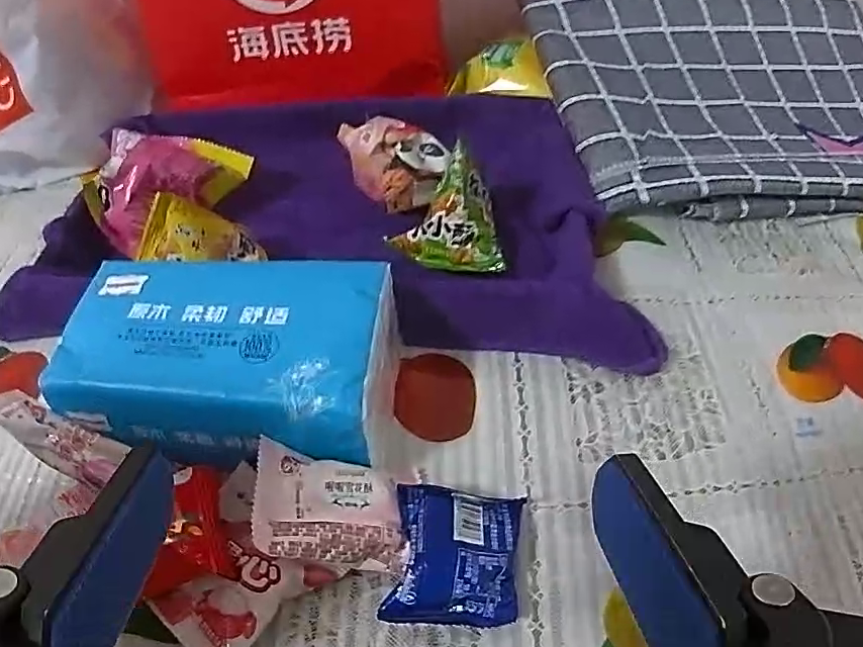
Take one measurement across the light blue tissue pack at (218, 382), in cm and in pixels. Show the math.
Real size: about 9.4 cm
Edge pixels: (218, 262), (218, 465)
Apparent size = 465 - 262 = 203 px
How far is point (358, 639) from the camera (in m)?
0.21
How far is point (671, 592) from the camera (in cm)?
7.7
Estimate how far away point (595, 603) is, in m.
0.21
